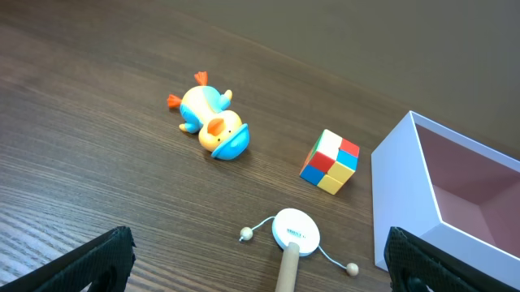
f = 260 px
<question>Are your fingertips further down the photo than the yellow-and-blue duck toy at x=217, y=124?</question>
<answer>Yes</answer>
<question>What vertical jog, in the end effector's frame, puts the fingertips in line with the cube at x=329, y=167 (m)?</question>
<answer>Down by 0.085 m</answer>
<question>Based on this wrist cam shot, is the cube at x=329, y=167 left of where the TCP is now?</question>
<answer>No</answer>
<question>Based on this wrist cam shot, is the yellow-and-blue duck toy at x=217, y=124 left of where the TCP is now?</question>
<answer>Yes</answer>
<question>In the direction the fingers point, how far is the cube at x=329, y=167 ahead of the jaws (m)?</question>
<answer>0.195 m</answer>
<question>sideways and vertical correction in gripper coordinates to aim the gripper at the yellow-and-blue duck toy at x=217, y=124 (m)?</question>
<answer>Left by 0.046 m, down by 0.031 m</answer>
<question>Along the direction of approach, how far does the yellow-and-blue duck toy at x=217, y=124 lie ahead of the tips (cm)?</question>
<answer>19.5 cm</answer>
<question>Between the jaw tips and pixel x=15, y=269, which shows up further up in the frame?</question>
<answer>The jaw tips</answer>
